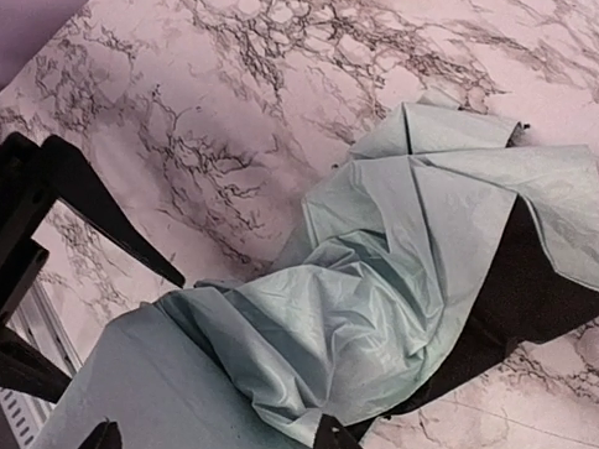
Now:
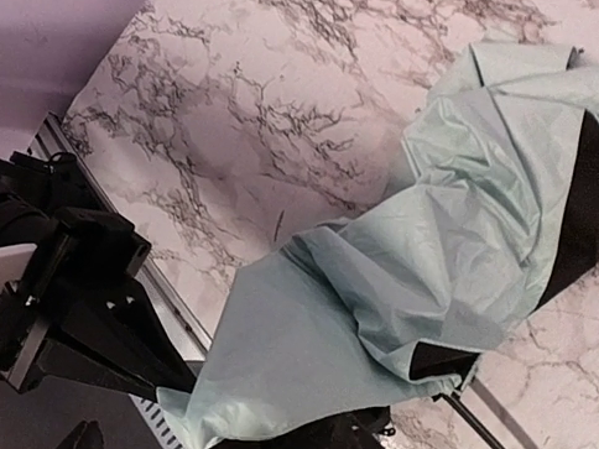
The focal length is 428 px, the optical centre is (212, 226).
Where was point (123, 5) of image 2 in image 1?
[62, 5]
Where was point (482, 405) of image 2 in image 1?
out of view
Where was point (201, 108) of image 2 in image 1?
[112, 128]
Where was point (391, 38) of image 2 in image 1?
[322, 84]
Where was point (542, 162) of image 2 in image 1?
[459, 249]
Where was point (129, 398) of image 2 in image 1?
[5, 420]
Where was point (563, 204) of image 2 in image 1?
[473, 298]
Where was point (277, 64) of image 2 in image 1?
[197, 94]
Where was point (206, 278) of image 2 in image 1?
[88, 311]
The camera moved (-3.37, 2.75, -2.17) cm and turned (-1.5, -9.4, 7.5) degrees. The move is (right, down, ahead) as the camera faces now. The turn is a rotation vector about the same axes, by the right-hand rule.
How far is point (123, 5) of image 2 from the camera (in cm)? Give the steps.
In image 1: (62, 5)
Lens distortion: too large to triangulate
Estimated depth ~ 60.2 cm
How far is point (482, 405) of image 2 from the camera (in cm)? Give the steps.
In image 1: out of view, so can't triangulate
Estimated depth ~ 24.9 cm
